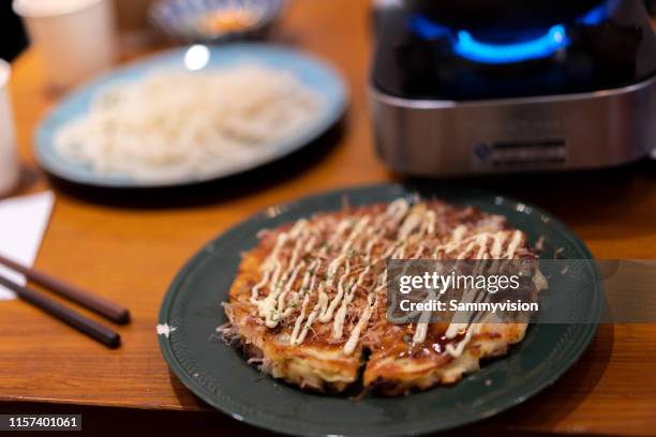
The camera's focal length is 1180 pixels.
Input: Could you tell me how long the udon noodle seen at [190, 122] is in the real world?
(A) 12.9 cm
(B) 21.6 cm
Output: B
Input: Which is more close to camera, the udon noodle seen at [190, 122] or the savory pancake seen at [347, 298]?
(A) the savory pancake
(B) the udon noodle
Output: A
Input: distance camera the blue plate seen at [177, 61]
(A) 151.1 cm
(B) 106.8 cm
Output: B
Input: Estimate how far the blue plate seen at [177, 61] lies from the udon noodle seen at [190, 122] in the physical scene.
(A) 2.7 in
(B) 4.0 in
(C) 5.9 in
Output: C
